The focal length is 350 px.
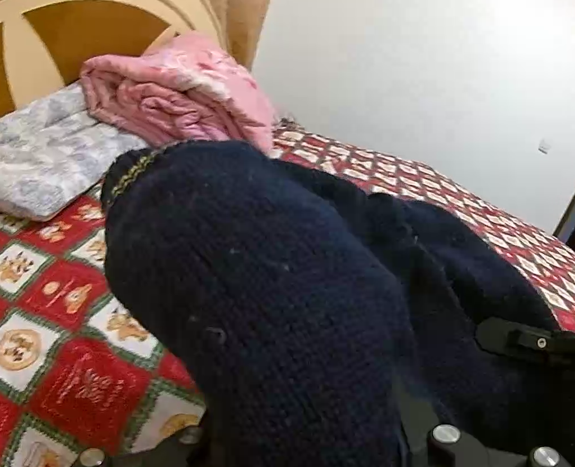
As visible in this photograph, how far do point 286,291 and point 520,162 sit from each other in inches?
100.57

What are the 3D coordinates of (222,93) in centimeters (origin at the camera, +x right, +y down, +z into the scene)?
(-14.6, -31.1, 70.2)

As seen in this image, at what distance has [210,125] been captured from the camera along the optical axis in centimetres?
73.7

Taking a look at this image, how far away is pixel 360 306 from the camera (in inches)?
3.25

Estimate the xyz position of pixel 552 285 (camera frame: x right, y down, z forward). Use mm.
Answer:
(725, 118, 728)

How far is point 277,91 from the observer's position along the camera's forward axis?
198.5 cm

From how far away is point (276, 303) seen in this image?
0.252 feet

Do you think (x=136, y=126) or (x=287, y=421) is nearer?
(x=287, y=421)

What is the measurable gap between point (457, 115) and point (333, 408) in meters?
2.31

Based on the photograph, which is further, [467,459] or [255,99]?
[255,99]

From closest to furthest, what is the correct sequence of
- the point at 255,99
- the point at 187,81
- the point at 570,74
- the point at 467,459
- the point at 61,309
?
the point at 467,459, the point at 61,309, the point at 187,81, the point at 255,99, the point at 570,74

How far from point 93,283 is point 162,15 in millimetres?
923

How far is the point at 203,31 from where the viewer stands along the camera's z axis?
1.13 meters

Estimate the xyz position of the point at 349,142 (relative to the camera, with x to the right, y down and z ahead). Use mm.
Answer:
(379, -585, 2104)

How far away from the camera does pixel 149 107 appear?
67.9 cm

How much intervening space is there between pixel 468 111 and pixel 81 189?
2.19 metres

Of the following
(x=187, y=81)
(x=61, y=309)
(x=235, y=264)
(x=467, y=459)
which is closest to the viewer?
(x=467, y=459)

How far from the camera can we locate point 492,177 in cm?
206.2

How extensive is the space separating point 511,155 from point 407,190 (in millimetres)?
1540

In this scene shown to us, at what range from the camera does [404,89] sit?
192.0 centimetres

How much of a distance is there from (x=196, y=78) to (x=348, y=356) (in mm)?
749

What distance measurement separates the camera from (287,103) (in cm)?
202.4

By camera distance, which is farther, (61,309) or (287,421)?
(61,309)
